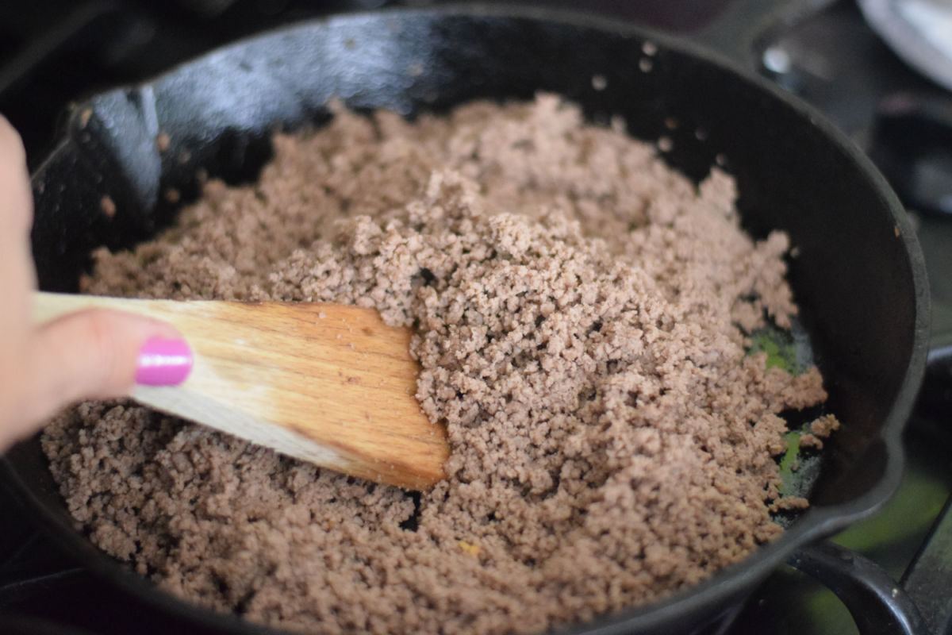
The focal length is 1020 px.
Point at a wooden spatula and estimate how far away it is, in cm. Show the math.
Pixel: (296, 382)
Opposite edges: (36, 294), (444, 436)
Span in pixels = sqrt((444 - 36)^2 + (436 - 294)^2) = 432 px
Real span: about 13.0 cm
Distance from the camera = focal length * real span / span in pixels = 1020 * 13.0 / 432 = 30.7 cm
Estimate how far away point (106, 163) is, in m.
0.353
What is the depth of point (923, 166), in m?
0.418
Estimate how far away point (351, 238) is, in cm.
33.4
